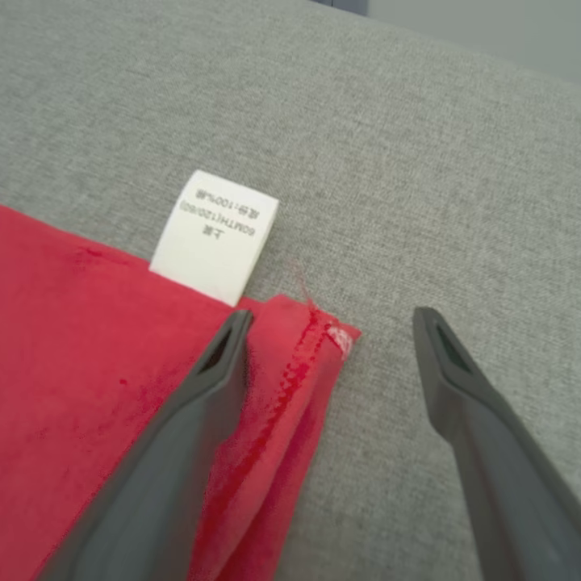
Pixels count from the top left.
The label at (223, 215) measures 2.8 centimetres across.
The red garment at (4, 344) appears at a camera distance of 10.1 centimetres.
